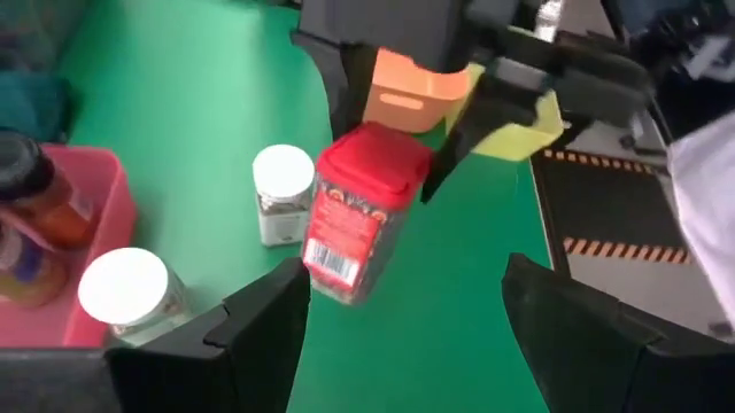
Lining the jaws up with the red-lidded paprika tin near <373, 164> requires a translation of 0.9 cm to the left and 1.5 cm up.
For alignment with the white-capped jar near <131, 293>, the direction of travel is left.
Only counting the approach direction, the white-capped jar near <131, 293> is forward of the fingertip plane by 9.0 cm.
